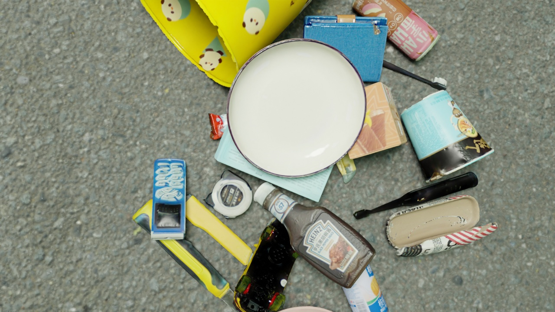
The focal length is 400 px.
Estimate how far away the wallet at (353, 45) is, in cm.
64.2
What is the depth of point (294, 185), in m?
0.588
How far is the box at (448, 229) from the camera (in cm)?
63.5
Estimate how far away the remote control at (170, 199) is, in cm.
60.2
